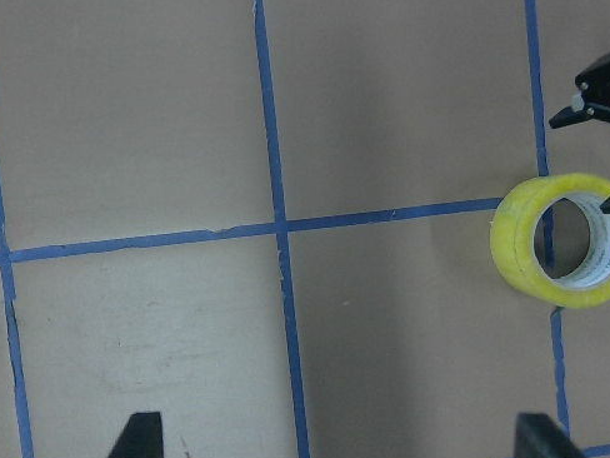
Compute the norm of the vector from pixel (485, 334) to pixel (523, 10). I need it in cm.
I get 29.1 cm.

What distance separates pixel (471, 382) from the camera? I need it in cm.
I'd estimate 53.2 cm.

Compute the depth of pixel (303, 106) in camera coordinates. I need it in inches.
That's 19.9 in.

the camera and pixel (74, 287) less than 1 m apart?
Yes

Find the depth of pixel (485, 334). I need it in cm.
Depth: 53.1 cm.

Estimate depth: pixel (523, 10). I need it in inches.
Roughly 20.3 in from the viewpoint.

